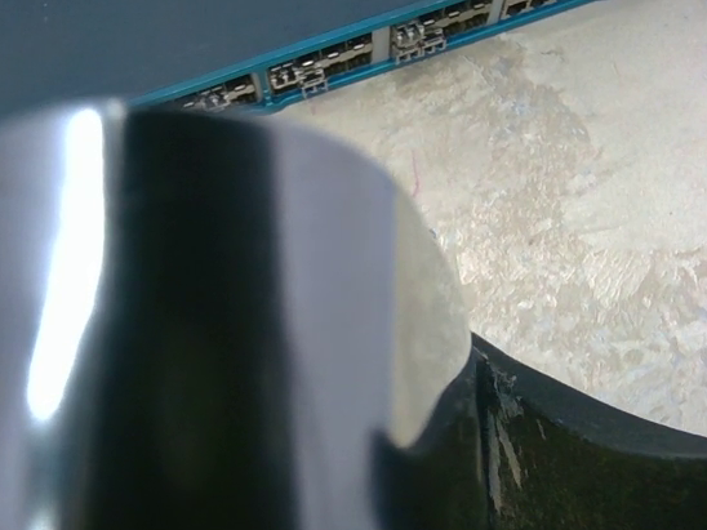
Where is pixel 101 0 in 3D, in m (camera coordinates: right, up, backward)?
(-0.137, 0.143, -0.293)

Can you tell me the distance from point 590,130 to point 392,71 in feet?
0.363

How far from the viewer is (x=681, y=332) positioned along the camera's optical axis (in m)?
0.265

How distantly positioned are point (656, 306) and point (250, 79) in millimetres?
226

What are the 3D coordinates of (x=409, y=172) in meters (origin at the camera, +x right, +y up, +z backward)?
(0.029, 0.049, -0.298)

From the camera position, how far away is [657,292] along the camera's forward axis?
27.2 centimetres

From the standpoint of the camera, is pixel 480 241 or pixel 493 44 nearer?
pixel 480 241

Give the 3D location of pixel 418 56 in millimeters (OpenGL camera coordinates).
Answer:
(35, 116, -315)

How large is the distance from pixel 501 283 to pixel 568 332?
1.46 inches

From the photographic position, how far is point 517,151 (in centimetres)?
30.1

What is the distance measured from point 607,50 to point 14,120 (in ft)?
1.041

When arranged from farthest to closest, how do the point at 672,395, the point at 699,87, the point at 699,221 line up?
the point at 699,87 → the point at 699,221 → the point at 672,395

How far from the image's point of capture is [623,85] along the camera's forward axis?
1.029 feet

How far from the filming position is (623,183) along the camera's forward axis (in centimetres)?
29.3

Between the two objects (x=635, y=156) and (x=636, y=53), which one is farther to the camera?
(x=636, y=53)

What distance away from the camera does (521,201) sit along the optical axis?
0.291 meters

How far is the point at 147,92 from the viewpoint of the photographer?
0.271 m

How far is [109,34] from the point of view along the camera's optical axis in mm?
285

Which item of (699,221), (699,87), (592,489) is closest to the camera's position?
(592,489)

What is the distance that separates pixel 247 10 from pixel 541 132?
167mm

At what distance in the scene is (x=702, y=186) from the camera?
11.45 inches

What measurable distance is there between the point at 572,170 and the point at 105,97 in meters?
0.240

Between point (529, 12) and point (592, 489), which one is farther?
point (529, 12)
